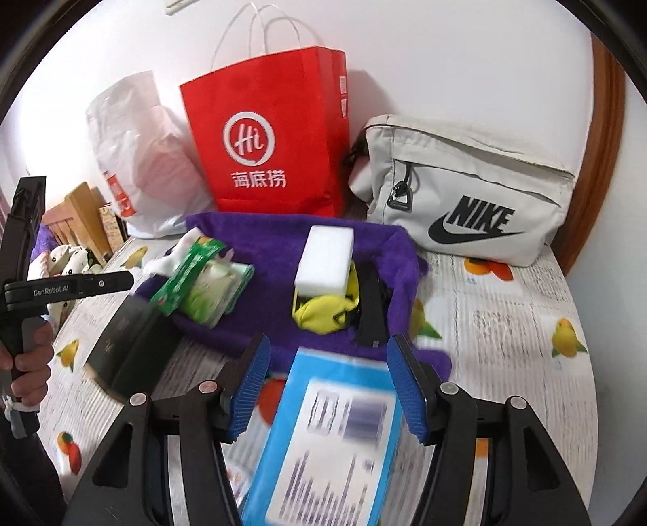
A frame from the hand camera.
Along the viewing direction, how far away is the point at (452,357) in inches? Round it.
9
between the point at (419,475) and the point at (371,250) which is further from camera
point at (371,250)
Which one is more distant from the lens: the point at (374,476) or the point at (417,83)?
point at (417,83)
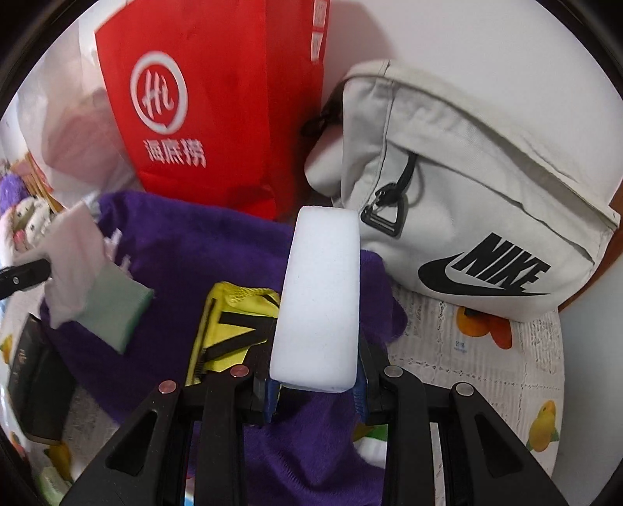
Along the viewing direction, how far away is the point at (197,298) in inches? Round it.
8
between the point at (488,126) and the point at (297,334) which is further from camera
point at (488,126)
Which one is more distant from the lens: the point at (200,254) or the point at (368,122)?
point at (200,254)
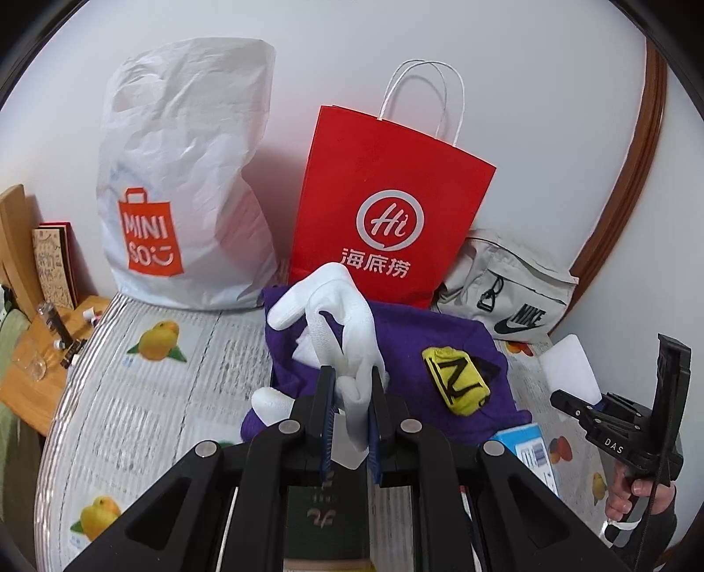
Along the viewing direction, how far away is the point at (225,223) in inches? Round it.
9
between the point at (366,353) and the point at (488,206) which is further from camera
point at (488,206)
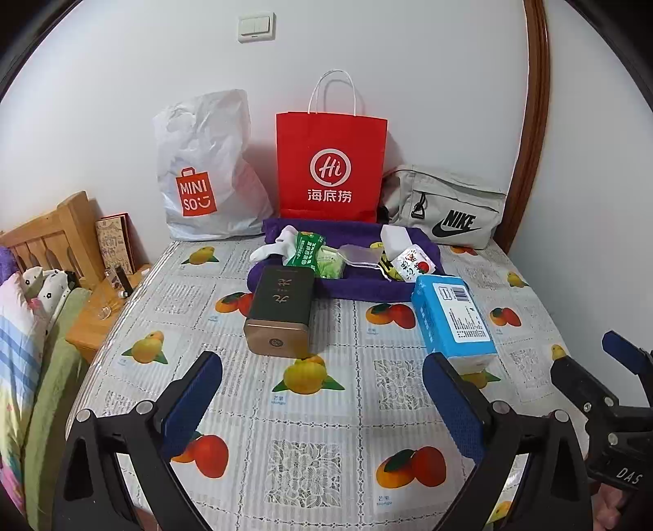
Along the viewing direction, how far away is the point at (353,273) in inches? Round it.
18
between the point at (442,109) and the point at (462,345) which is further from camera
point at (442,109)
